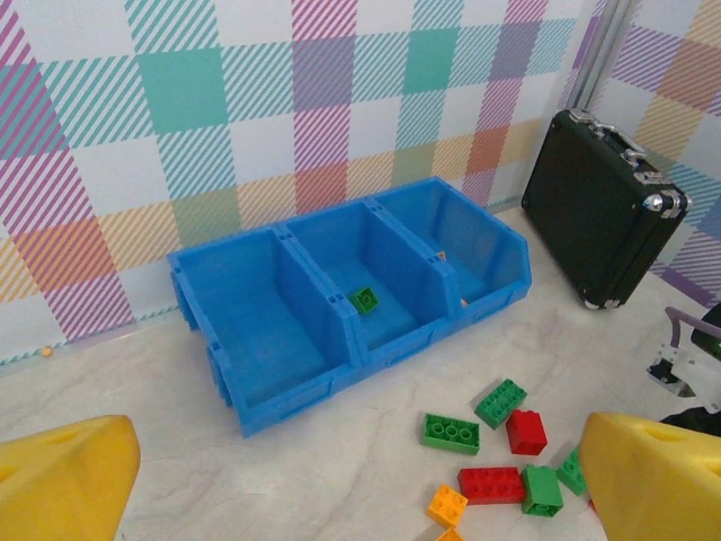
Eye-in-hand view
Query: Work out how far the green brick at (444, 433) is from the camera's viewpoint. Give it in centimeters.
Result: 50.7 cm.
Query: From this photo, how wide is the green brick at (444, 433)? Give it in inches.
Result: 1.4 in.
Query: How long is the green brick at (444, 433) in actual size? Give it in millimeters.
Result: 64 mm.
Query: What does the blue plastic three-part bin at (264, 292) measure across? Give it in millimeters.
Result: 245 mm.
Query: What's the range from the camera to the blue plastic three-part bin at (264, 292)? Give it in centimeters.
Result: 66.8 cm.
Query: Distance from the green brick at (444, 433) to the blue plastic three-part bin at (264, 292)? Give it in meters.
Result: 0.327 m.
